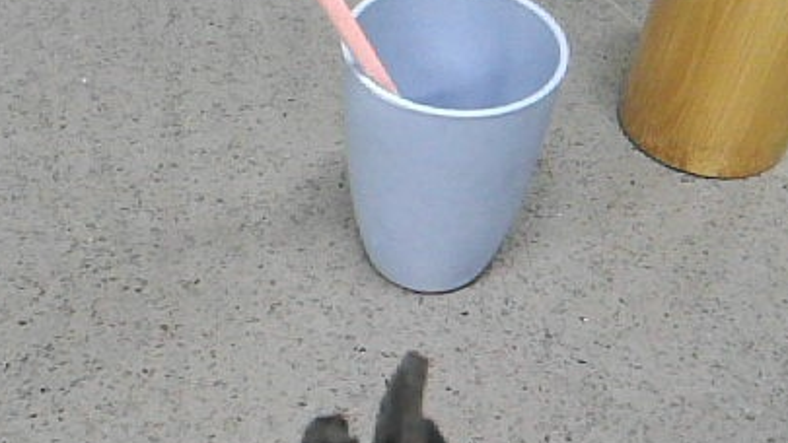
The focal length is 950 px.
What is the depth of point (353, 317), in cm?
38.2
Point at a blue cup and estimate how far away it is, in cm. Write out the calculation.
Position in the image: (450, 138)
Endpoints: (347, 136), (545, 136)
Apparent size = 545 − 347 = 198 px
Real size ≈ 6.9 cm
Depth = focal length × real size / apparent size = 950 × 6.9 / 198 = 33.1 cm
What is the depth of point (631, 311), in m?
0.39
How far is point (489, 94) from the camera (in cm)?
37.4
